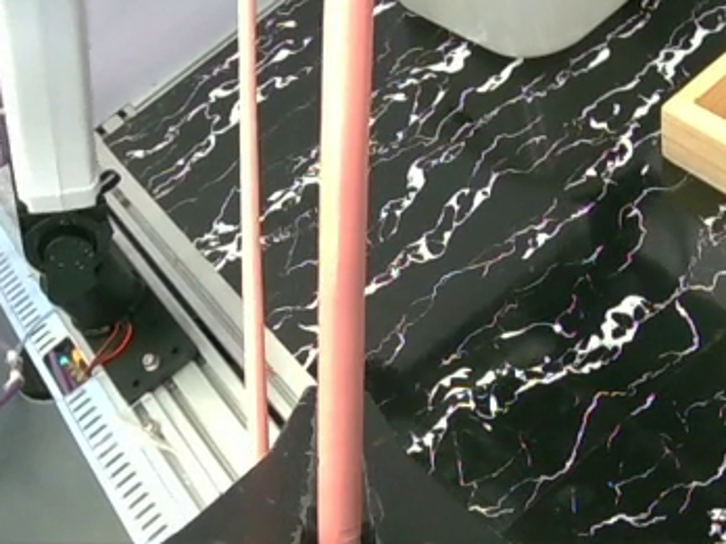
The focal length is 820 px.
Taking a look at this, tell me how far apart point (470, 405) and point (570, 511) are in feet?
0.321

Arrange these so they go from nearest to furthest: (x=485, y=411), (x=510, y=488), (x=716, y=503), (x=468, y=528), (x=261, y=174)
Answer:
(x=468, y=528), (x=716, y=503), (x=510, y=488), (x=485, y=411), (x=261, y=174)

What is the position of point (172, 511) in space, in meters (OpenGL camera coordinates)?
(-0.136, -0.171, -0.575)

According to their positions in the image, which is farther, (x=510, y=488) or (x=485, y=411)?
(x=485, y=411)

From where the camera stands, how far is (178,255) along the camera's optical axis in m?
0.723

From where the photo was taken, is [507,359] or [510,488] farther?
[507,359]

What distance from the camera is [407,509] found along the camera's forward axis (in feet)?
0.280

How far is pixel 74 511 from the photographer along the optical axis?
60.1 centimetres

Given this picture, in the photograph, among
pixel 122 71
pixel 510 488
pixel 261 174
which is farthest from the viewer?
pixel 122 71

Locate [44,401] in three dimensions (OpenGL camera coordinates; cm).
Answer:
(-26.6, -10.8, -67.3)

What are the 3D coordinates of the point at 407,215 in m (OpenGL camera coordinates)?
(0.036, 0.045, -0.667)

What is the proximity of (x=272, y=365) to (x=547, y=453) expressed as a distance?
0.719 ft

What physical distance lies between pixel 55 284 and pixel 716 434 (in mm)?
473

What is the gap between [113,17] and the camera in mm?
884

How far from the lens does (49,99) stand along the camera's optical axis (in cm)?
52.5

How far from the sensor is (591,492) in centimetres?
49.6

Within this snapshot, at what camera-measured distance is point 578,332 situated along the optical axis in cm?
56.1

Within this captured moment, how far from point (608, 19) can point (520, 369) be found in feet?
1.158

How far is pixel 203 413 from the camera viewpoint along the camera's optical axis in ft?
2.025

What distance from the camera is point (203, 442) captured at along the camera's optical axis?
60.2 centimetres

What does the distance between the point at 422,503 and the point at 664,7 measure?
72.3 cm

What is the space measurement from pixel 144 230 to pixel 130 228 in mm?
18

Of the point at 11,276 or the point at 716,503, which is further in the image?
the point at 11,276
